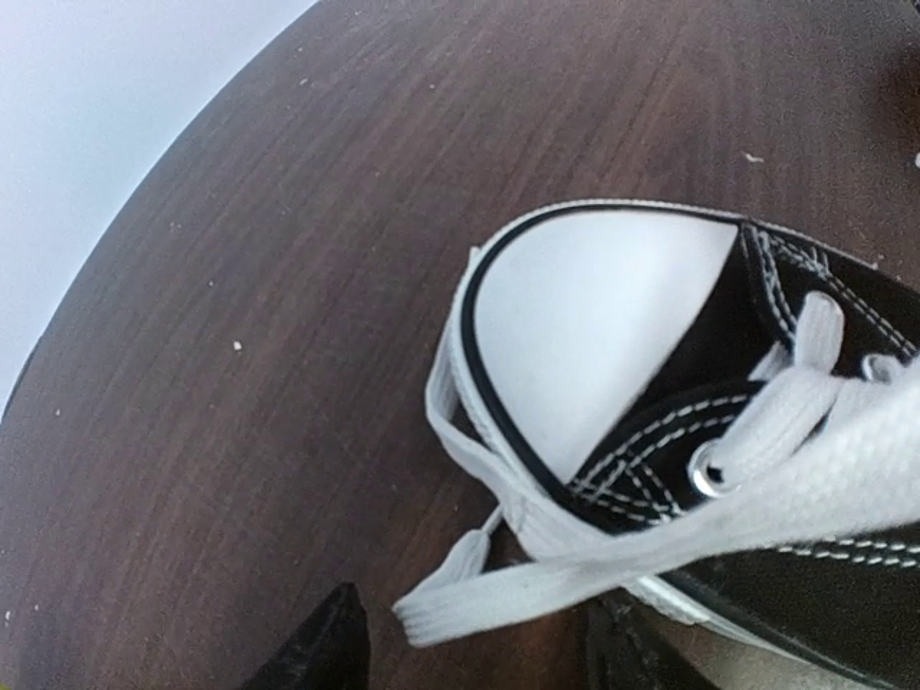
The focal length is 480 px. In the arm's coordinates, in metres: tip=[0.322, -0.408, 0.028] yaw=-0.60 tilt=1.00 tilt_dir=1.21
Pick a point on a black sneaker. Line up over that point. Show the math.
Black sneaker: at (684, 381)
Where the gripper would land: (499, 611)
Gap right in the image: about 0.046 m
Gap up in the image: about 0.034 m
Image right, in the arm's axes = (cos(yaw), sin(yaw)) = (cos(-0.60), sin(-0.60)) = (0.825, -0.565)
Image up, in the arm's axes = (-sin(yaw), cos(yaw)) = (0.565, 0.825)
Move = gap right * image right + gap up * image up = 0.046 * (0.825, -0.565) + 0.034 * (0.565, 0.825) = (0.057, 0.002) m
Goal = tip + move = (0.322, -0.408) + (0.057, 0.002) = (0.379, -0.406) m
Distance to move = sqrt(0.057^2 + 0.002^2) = 0.057 m
Already lined up (within 0.02 m)? 0.057 >= 0.02, so no
